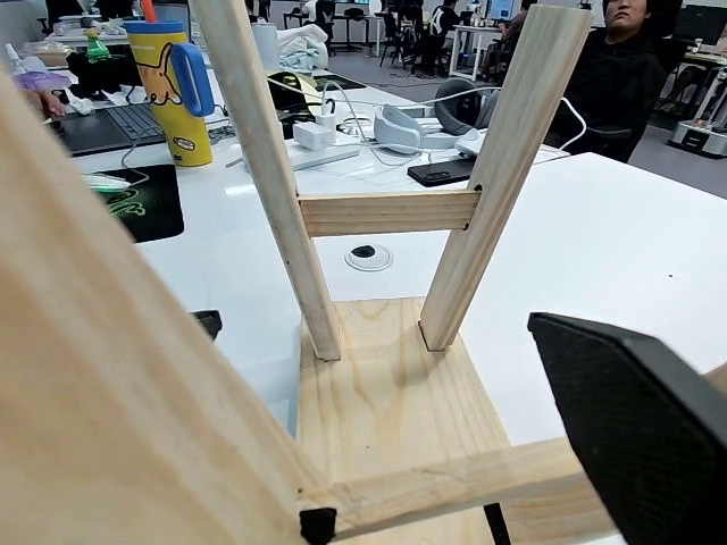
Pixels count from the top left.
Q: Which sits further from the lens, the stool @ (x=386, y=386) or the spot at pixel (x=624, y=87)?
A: spot at pixel (x=624, y=87)
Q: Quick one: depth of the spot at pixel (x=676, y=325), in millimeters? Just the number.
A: 338
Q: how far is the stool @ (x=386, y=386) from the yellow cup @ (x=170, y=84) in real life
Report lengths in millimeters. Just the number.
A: 602
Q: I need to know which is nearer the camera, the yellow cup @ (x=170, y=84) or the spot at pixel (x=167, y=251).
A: spot at pixel (x=167, y=251)
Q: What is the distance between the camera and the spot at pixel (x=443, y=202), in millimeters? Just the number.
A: 192
